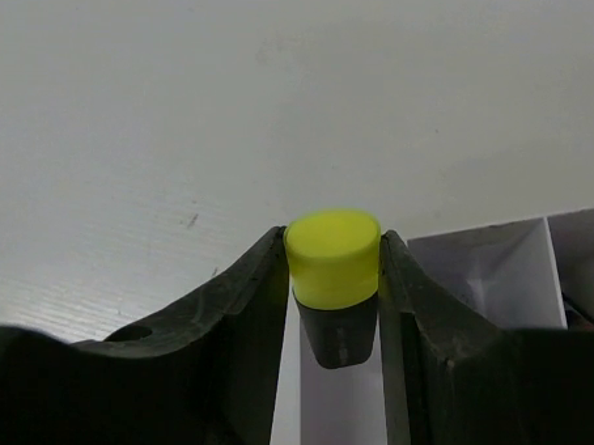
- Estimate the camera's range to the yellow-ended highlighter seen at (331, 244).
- Approximately 5.4 inches.
